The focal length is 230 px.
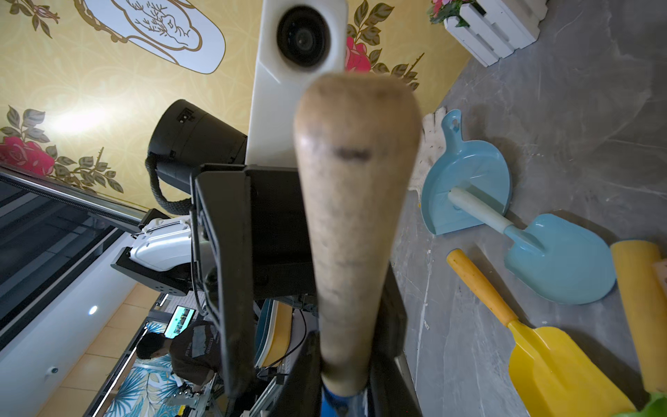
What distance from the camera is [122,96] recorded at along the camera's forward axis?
531 millimetres

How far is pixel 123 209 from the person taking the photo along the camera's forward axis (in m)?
0.683

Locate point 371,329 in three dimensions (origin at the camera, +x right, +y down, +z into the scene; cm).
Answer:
(0.9, 3.3, 6.8)

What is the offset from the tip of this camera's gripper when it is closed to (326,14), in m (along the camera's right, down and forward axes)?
(-0.006, -0.126, 0.002)

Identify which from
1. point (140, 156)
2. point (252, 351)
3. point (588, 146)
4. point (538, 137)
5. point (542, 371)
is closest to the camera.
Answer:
point (252, 351)

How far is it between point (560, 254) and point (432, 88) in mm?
443

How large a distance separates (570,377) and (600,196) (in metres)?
0.163

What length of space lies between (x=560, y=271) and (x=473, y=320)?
10.8 centimetres

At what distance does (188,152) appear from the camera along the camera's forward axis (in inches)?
6.82

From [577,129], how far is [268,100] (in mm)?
353

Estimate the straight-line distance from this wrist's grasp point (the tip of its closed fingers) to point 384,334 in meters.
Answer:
0.027

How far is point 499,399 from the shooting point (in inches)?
9.64

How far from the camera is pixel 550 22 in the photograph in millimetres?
362

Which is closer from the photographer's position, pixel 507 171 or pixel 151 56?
pixel 507 171

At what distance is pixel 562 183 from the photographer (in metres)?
0.267

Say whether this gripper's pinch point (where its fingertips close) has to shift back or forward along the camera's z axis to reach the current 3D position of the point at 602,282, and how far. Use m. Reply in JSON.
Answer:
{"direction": "forward", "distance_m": 0.114}

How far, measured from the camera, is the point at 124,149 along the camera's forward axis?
1.962 feet

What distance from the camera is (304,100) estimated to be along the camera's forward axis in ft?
0.132

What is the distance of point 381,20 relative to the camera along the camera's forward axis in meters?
0.487

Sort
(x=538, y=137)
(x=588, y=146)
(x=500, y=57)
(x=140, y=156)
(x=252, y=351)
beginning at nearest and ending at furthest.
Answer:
(x=252, y=351) < (x=588, y=146) < (x=538, y=137) < (x=500, y=57) < (x=140, y=156)

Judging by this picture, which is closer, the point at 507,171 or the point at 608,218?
the point at 608,218

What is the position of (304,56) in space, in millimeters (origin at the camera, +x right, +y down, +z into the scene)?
(-16, -63, 105)

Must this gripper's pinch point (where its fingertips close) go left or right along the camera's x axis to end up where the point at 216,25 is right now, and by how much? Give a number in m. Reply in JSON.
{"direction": "left", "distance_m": 0.251}

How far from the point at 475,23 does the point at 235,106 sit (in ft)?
1.641

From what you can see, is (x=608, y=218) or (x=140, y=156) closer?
(x=608, y=218)

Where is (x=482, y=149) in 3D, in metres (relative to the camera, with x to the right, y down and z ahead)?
(0.219, -0.086, 0.362)

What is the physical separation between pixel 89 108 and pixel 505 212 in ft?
2.824
